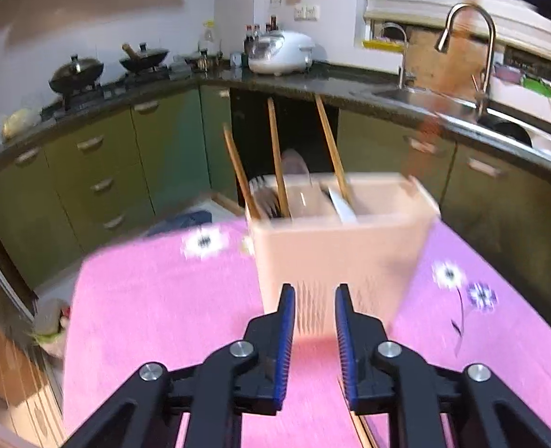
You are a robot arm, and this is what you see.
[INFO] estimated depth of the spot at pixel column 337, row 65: 4.6 feet
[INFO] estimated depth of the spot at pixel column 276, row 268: 0.7 feet
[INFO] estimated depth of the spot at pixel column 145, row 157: 4.6 feet
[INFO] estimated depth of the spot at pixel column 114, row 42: 4.5 feet
